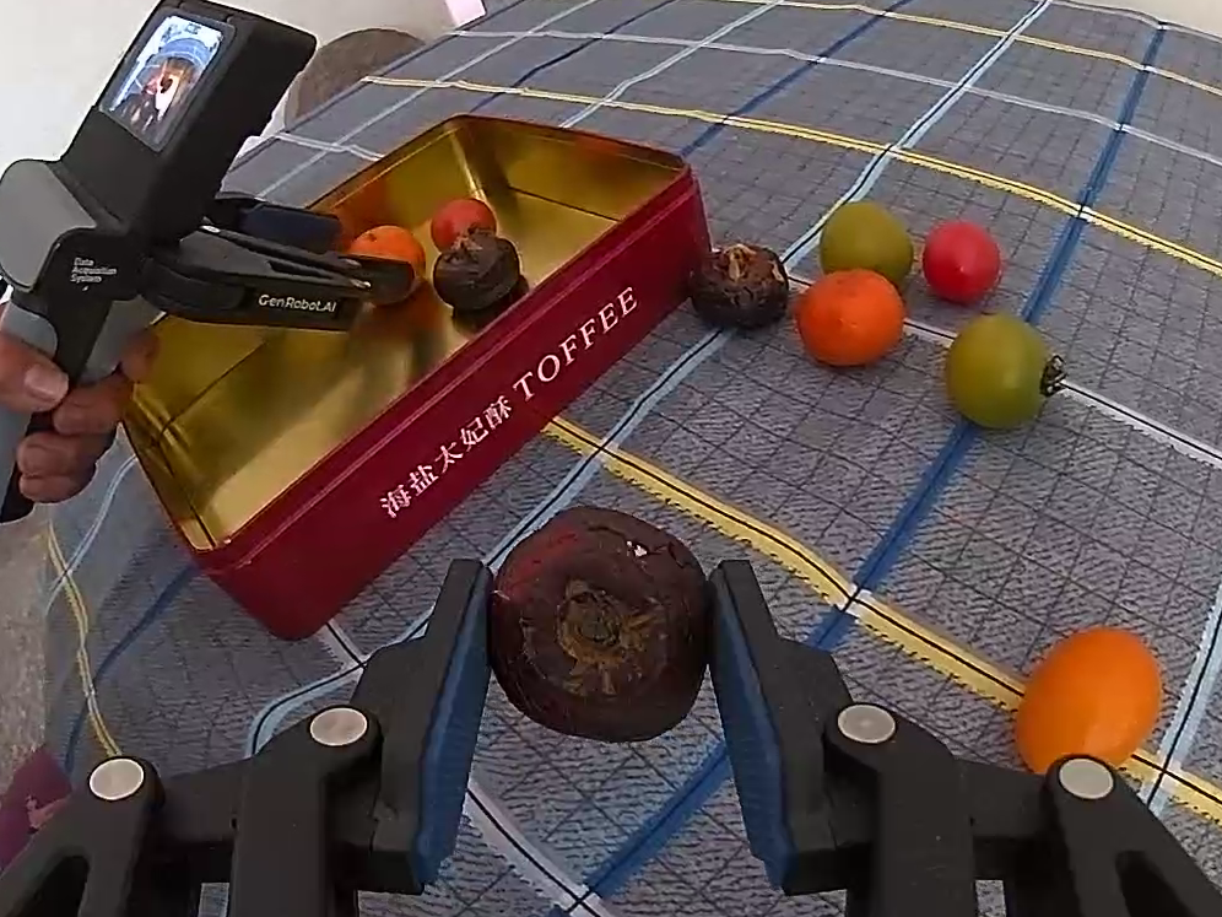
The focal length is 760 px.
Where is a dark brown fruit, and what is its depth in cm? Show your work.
Location: (476, 271)
Edge pixels: (445, 301), (511, 243)
Apparent size = sqrt((511 - 445)**2 + (301 - 243)**2) = 88 px
True size ~ 3.9 cm
Depth = focal length * true size / apparent size = 760 * 3.9 / 88 = 33.7 cm
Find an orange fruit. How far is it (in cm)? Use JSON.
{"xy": [1096, 688], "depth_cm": 13.3}
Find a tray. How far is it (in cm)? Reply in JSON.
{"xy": [394, 443], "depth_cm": 22.9}
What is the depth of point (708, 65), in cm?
48.7
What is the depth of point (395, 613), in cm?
23.2
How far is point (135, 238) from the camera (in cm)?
19.6
